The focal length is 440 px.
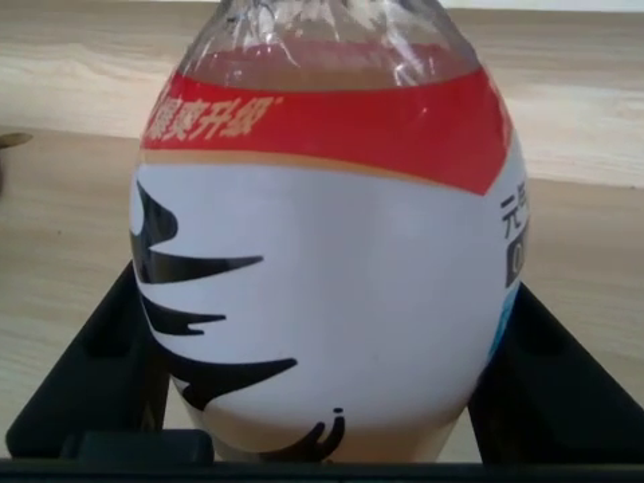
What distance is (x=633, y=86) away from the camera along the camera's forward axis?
39.6 centimetres

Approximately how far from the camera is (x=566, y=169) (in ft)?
1.46

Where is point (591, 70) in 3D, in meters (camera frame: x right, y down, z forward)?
(0.224, -0.144, 0.393)

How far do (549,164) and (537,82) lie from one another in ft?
0.27

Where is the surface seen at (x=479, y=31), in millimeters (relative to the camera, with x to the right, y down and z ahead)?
(132, -178, 386)

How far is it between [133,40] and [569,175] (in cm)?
46.1

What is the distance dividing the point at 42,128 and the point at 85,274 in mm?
336

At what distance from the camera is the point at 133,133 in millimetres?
509

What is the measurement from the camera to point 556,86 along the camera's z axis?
15.91 inches

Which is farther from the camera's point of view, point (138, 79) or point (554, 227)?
point (138, 79)

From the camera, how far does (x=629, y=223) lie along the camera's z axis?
390 mm

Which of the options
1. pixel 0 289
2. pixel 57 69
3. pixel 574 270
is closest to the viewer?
pixel 0 289

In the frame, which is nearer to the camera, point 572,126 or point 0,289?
point 0,289

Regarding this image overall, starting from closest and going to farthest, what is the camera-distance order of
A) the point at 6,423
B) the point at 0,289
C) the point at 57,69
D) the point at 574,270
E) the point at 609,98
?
the point at 6,423 < the point at 0,289 < the point at 574,270 < the point at 609,98 < the point at 57,69

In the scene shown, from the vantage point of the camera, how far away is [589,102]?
40.8 centimetres

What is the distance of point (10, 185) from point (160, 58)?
7.92 inches

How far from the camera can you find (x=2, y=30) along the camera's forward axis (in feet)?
1.52

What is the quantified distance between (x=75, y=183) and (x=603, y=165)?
1.651 feet

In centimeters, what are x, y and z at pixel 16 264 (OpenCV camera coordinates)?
(-22.7, 1.8, 30.5)

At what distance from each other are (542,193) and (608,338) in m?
0.18

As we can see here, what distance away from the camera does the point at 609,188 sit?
44.1 centimetres

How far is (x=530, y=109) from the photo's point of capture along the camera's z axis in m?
0.42

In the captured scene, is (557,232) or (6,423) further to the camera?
(557,232)
